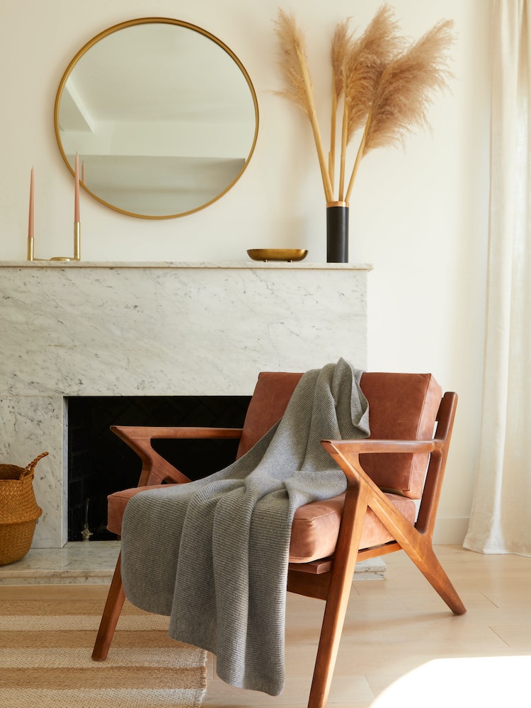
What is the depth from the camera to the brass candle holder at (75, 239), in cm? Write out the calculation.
Edge pixels: (27, 242), (80, 242)
Actual size parallel to the image plane ≈ 22.7 cm
Size in pixels = 80 - 27 = 53 px
Focal length ≈ 660 px
Depth = focal length * actual size / size in pixels = 660 * 22.7 / 53 = 282.7 cm
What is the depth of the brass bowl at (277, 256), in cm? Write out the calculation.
Edge pixels: (247, 255), (307, 255)
Actual size parallel to the image plane ≈ 25.2 cm
Size in pixels = 307 - 247 = 60 px
Depth = focal length * actual size / size in pixels = 660 * 25.2 / 60 = 277.2 cm
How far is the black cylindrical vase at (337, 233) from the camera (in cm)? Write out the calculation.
Edge pixels: (337, 202), (337, 263)
Actual size parallel to the image plane ≈ 25.6 cm
Size in pixels = 263 - 202 = 61 px
Depth = focal length * actual size / size in pixels = 660 * 25.6 / 61 = 277.0 cm
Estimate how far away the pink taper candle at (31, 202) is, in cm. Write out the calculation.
Edge pixels: (31, 169), (30, 238)
Actual size parallel to the image plane ≈ 28.9 cm
Size in pixels = sqrt((31 - 30)^2 + (238 - 169)^2) = 69 px
Depth = focal length * actual size / size in pixels = 660 * 28.9 / 69 = 276.4 cm
